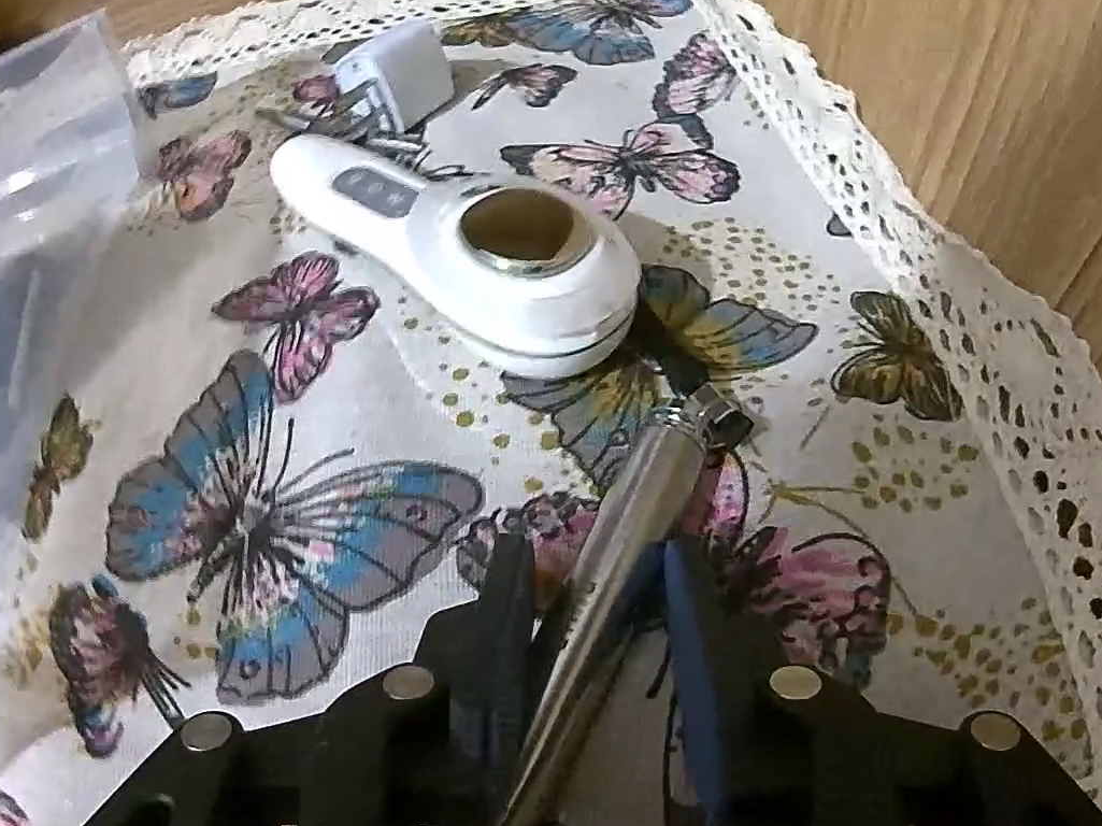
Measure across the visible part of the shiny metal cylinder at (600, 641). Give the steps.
Real size: about 1.2 cm
Edges: (562, 625), (626, 652)
Size in pixels = sqrt((626 - 562)^2 + (652 - 625)^2) = 69 px
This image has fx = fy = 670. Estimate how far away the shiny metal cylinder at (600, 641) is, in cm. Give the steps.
Distance from the camera = focal length * real size / size in pixels = 670 * 1.2 / 69 = 11.7 cm
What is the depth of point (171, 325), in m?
0.175
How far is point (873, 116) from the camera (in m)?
0.161
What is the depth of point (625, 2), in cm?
27.2
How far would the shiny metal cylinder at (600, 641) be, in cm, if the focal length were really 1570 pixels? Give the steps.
Distance from the camera = focal length * real size / size in pixels = 1570 * 1.2 / 69 = 27.3 cm
